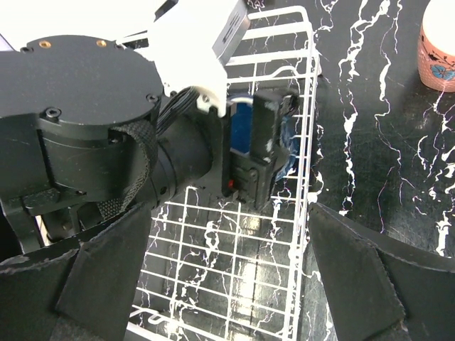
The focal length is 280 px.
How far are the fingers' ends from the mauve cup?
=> 24.9cm
